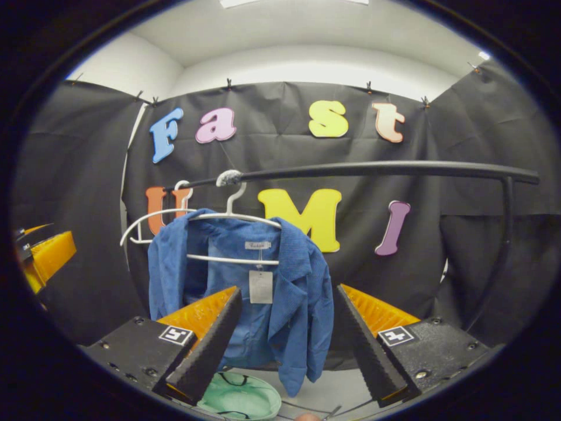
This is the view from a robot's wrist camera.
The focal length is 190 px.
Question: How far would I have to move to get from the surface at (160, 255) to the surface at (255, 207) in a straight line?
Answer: about 20 inches

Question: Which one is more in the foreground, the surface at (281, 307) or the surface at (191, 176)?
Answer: the surface at (281, 307)

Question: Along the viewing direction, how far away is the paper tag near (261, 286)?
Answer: about 14 inches

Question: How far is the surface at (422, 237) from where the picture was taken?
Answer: about 29 inches

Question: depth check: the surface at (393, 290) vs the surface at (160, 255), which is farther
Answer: the surface at (393, 290)

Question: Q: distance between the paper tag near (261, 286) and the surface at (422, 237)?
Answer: about 34 inches

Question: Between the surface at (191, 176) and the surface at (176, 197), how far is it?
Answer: about 5 inches

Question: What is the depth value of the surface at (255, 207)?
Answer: about 31 inches

